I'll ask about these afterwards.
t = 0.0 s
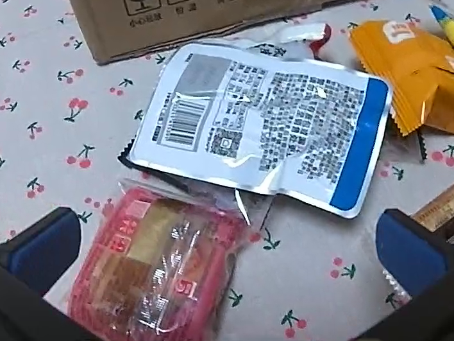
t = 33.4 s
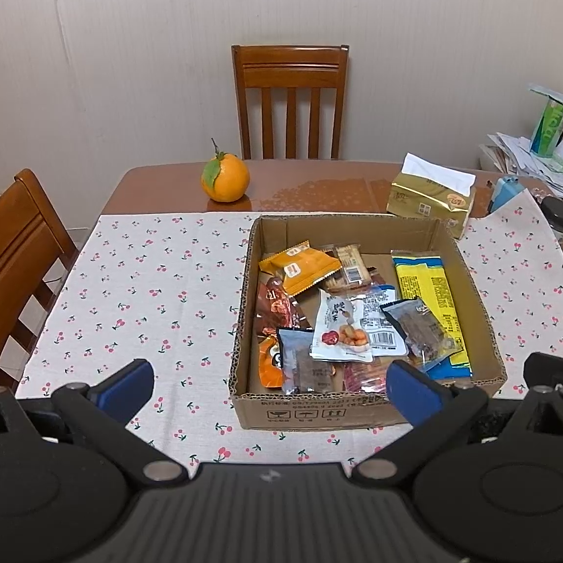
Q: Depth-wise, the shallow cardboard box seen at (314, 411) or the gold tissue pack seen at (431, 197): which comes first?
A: the shallow cardboard box
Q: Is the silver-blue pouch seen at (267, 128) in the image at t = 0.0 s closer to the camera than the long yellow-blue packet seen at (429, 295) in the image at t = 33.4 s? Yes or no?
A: yes
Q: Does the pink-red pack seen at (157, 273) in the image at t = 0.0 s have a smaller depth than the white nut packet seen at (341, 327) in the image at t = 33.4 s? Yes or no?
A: yes
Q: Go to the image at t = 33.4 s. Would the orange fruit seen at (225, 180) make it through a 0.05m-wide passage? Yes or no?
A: no
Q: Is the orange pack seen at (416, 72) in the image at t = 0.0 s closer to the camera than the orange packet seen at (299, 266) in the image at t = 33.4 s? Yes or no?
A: yes
